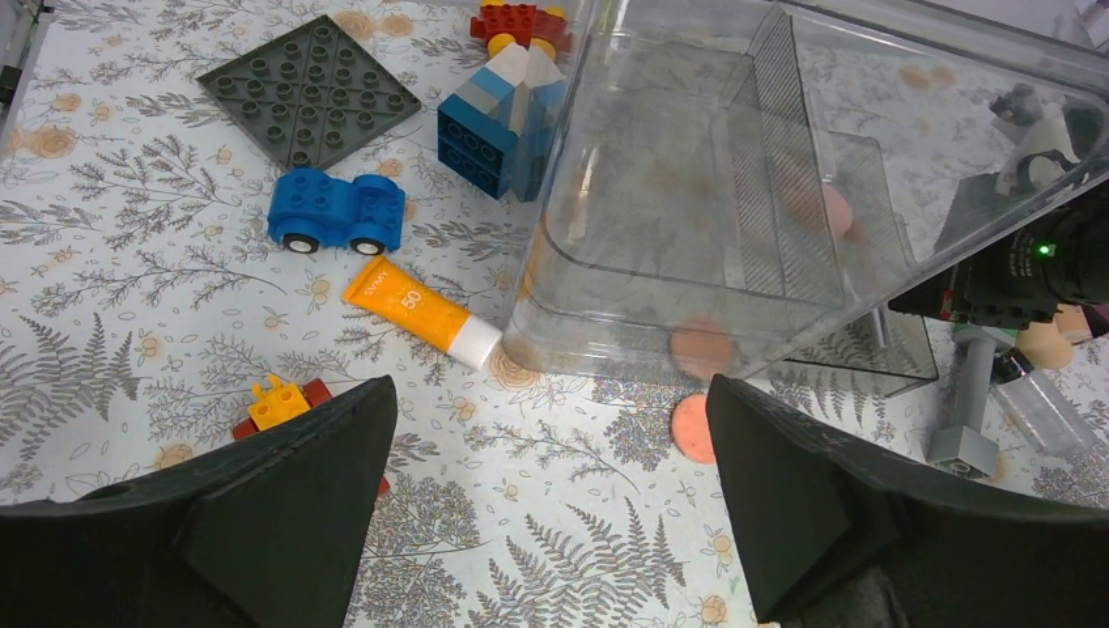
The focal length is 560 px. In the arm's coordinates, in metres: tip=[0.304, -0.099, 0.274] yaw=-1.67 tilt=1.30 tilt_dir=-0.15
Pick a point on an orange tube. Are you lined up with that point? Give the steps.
Orange tube: at (382, 291)
Where the gripper would land if lowered vertically: (481, 501)
Gap right in the picture ≈ -0.082 m
Gap up in the picture ≈ 0.143 m
Picture right, in the arm's axes = (cos(yaw), sin(yaw)) = (cos(-1.67), sin(-1.67)) = (-0.099, -0.995)
Picture up, in the arm's axes = (-sin(yaw), cos(yaw)) = (0.995, -0.099)
Move = gap right × picture right + gap up × picture up = -0.082 × (-0.099, -0.995) + 0.143 × (0.995, -0.099) = (0.150, 0.067) m
Target = tip + move = (0.304, -0.099) + (0.150, 0.067) = (0.454, -0.032) m
Distance to move = √(0.150² + 0.067²) = 0.164 m
Lined up (within 0.02 m)? 0.164 ≥ 0.02, so no
